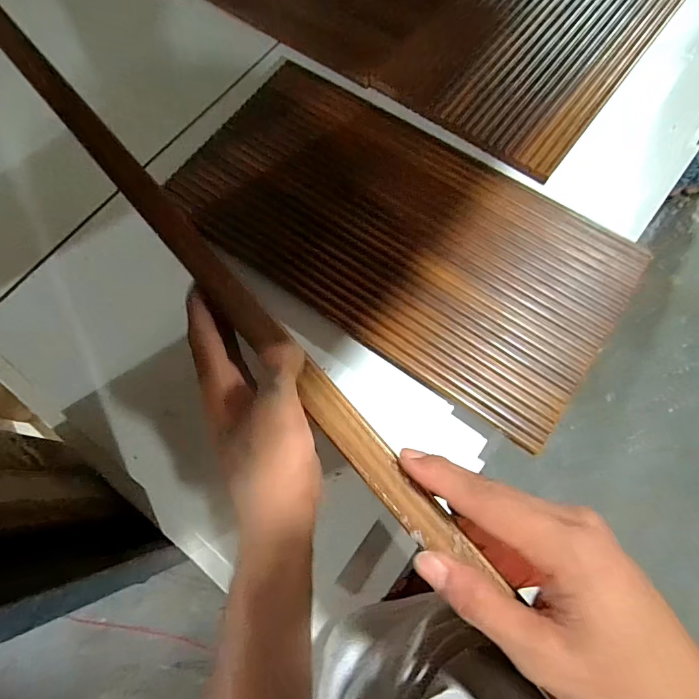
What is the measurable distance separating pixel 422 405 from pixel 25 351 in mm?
665

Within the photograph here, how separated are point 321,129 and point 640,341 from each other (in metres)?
1.430

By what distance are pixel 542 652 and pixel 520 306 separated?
560 millimetres

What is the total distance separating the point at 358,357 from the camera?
676 millimetres

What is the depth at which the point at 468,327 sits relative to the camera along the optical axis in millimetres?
649

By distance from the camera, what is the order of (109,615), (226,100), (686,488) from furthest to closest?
(686,488) → (109,615) → (226,100)

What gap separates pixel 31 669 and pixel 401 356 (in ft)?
4.929

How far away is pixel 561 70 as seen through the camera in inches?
32.07

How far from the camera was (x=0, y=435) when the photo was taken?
0.580 meters

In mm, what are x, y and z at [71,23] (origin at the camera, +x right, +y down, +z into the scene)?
(-599, -703, 904)

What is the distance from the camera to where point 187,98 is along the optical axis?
35.96 inches

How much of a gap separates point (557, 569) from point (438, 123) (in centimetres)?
81.0

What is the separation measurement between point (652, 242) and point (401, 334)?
1.606 m

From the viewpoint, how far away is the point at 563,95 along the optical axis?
0.794 m

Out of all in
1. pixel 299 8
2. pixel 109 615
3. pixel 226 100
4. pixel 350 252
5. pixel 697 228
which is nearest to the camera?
pixel 350 252

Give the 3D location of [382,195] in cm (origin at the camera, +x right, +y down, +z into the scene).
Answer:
(5.9, -27.2, 74.0)

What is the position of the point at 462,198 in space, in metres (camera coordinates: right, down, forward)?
(0.195, -0.259, 0.720)

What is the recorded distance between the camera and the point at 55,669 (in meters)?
1.238

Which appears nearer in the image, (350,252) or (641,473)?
(350,252)

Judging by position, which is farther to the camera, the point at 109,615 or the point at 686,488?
the point at 686,488

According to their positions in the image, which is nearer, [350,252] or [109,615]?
[350,252]

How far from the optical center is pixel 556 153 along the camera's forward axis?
29.36 inches

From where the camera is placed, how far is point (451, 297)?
26.10 inches
